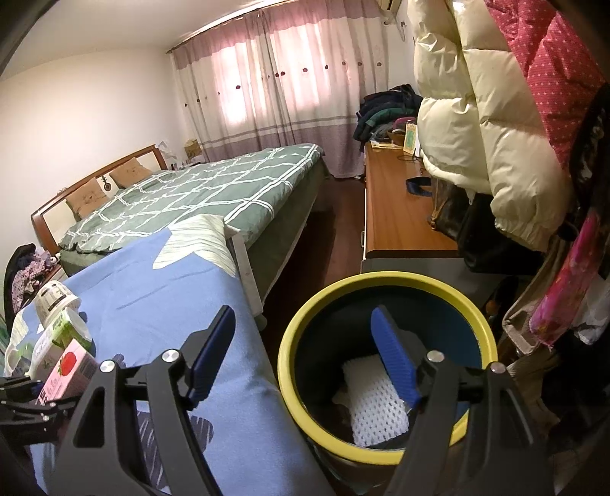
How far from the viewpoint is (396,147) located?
4.894 ft

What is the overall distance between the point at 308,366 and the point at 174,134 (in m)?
3.656

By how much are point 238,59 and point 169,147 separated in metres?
1.556

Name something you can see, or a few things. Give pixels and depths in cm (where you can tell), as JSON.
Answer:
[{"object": "green bed", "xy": [214, 195], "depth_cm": 121.4}, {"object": "carton", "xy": [67, 368]}, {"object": "wooden desk", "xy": [397, 218], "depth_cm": 67.1}, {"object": "yellow-rimmed bin", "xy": [385, 282], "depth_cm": 29.5}, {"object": "bottle", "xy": [63, 336]}]

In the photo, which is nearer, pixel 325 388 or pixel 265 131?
pixel 325 388

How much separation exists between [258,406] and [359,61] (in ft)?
10.073

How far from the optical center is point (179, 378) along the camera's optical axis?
64 mm

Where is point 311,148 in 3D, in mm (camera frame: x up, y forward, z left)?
(870, 1871, -82)

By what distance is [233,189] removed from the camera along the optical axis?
1.210m

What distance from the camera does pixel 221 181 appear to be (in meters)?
1.446

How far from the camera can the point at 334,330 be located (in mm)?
307

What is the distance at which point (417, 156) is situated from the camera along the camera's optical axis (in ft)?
4.072

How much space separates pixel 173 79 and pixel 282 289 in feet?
11.675

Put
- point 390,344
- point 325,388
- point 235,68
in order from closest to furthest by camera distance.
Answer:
1. point 390,344
2. point 325,388
3. point 235,68

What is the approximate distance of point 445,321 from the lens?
0.833ft

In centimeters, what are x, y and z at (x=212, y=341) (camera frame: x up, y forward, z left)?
(-3.7, 8.6, 3.6)

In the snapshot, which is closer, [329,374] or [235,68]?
[329,374]

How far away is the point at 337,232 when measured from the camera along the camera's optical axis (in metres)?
1.972
